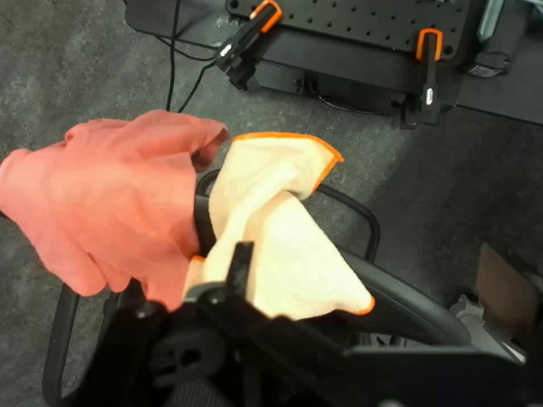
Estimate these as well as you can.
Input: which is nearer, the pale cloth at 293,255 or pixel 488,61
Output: the pale cloth at 293,255
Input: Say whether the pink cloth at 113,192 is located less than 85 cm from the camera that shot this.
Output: yes
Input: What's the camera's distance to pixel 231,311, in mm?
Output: 110 mm
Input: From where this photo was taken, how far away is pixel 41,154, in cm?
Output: 39.0 cm
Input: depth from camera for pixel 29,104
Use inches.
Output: 57.0 in
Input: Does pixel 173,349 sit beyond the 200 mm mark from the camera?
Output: no
